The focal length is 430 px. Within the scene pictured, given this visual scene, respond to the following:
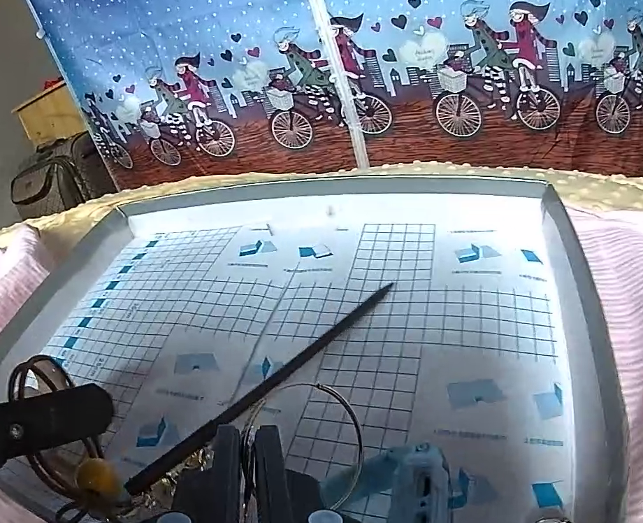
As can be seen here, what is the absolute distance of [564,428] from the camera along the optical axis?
0.153m

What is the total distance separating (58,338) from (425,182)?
0.280 m

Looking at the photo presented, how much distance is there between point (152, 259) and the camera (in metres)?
0.321

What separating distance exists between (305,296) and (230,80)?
798mm

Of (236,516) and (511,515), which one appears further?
(511,515)

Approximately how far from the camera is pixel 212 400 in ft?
0.658

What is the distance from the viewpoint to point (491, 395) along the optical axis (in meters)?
0.174

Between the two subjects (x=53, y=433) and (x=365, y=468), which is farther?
(x=365, y=468)

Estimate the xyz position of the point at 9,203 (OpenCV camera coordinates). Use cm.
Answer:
(-164.2, -38.5, 186.3)

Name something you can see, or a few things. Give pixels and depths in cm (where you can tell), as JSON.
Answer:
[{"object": "yellow bead", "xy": [94, 475], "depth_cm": 14.7}, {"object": "thin silver wire hoop", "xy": [347, 407]}, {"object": "pale blue clip", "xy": [419, 489], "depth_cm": 11.1}, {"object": "long black hair stick", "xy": [271, 383], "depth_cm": 20.0}]

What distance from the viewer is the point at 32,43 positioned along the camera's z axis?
1.919 metres

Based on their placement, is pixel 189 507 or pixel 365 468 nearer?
pixel 189 507

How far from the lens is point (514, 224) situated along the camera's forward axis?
0.261 metres

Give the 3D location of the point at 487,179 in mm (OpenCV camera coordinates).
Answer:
(109, -56, 264)

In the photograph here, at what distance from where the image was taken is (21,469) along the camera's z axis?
17.8cm

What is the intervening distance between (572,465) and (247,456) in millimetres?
131

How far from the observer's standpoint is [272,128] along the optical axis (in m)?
0.948

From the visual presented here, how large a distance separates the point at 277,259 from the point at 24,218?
1.358 meters
